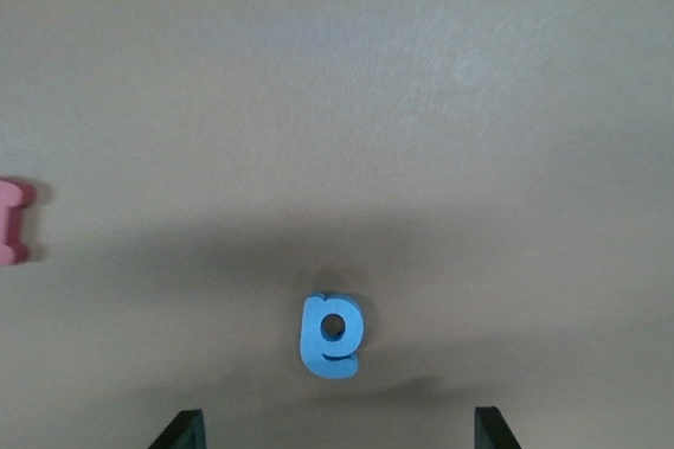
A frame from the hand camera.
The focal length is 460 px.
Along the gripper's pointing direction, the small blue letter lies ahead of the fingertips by 2 centimeters.
